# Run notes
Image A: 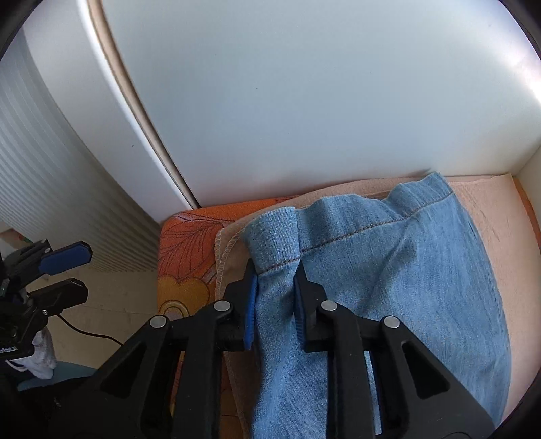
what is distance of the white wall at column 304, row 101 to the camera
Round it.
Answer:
4 inches
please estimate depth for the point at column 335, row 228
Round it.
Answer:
6 inches
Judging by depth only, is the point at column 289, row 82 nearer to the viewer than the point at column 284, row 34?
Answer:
no
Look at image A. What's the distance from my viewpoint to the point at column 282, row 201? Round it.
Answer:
7 inches
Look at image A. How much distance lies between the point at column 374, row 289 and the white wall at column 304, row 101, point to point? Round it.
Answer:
5 inches
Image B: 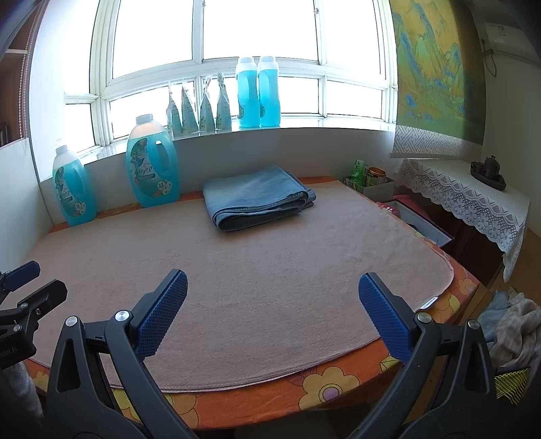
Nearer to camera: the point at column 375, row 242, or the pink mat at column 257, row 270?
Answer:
the pink mat at column 257, row 270
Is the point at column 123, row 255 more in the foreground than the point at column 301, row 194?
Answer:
yes
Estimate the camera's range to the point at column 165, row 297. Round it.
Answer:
3 inches
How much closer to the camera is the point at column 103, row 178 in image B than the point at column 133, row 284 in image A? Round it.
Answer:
13 inches
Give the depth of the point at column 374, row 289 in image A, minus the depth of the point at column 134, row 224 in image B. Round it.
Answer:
-14 inches
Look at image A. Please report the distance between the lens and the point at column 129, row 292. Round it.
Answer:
33 inches
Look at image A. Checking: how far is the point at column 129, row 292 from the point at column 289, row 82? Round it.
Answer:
46 inches
